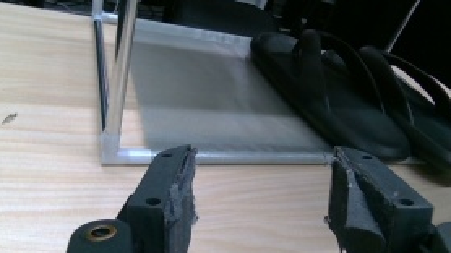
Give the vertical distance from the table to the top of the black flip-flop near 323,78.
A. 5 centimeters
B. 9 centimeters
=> A.
